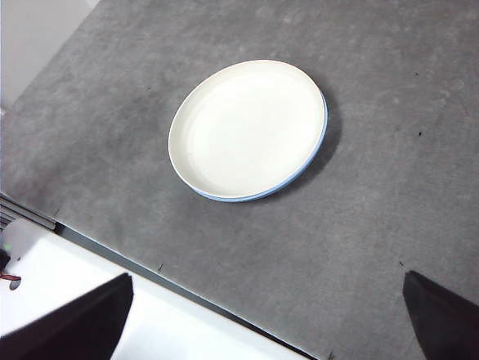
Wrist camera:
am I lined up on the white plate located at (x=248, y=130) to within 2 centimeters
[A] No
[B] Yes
A
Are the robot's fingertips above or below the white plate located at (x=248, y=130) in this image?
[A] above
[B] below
B
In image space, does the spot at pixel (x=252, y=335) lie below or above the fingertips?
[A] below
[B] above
A
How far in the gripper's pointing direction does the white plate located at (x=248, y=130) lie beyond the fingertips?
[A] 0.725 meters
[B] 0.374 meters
B
